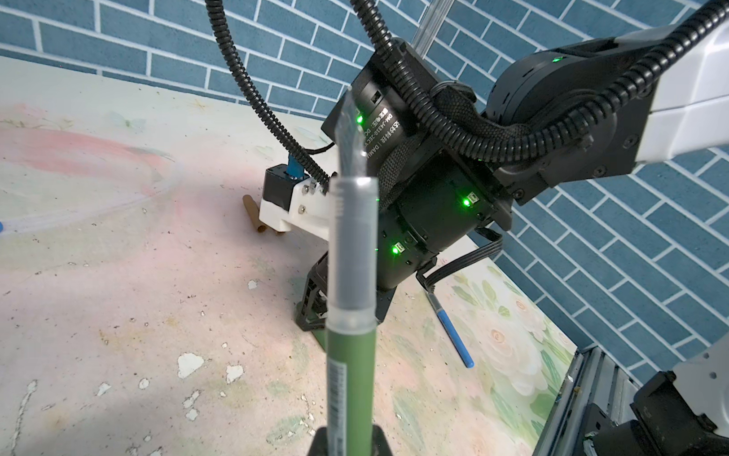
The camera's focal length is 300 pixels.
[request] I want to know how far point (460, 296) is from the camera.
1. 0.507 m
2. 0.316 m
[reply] 1
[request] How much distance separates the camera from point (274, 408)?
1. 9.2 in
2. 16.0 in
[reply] 1
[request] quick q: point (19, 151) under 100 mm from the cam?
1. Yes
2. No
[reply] 2
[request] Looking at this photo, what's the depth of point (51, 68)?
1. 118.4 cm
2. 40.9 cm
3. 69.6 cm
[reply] 2
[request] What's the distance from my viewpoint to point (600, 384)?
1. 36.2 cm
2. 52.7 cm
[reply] 2
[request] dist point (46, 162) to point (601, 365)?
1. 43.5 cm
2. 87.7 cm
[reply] 2
